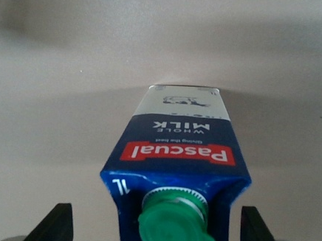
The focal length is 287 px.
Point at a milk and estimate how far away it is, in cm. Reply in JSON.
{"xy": [176, 177], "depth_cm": 13.2}
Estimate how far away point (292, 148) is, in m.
0.33
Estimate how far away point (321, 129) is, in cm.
31.7
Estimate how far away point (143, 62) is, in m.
0.30
